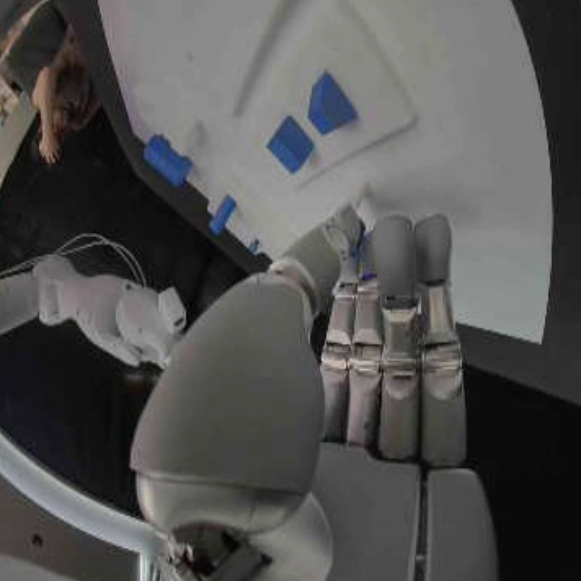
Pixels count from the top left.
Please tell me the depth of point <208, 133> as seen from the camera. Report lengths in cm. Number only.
17.7
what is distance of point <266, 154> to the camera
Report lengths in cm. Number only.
15.5
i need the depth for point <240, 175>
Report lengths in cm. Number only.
20.6
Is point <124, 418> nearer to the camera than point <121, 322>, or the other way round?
point <121, 322>
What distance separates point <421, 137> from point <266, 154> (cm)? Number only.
10.9
